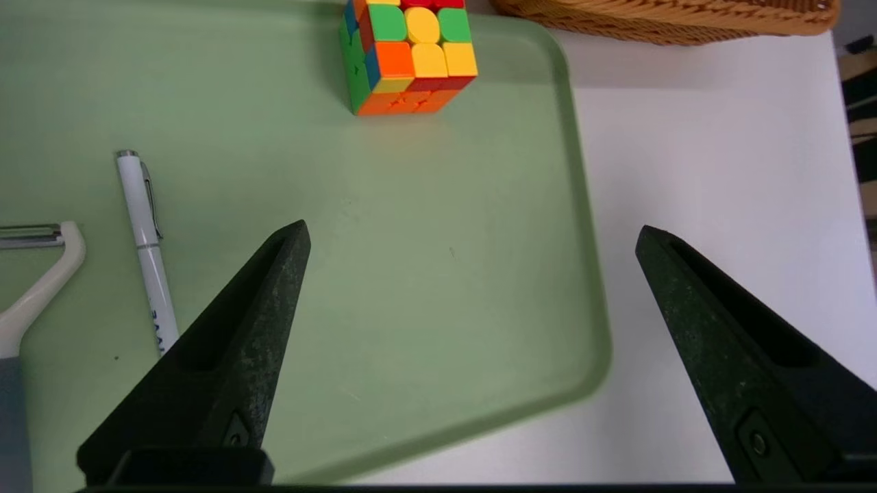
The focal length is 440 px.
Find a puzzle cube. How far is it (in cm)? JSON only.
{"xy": [406, 36], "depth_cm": 22.2}
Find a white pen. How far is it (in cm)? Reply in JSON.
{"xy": [132, 168], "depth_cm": 21.1}
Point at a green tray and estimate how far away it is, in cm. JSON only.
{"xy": [449, 339], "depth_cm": 27.4}
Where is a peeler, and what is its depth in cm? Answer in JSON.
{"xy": [44, 235], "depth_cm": 20.0}
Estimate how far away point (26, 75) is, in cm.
20.5
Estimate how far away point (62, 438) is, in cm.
19.7
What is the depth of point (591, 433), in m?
0.311
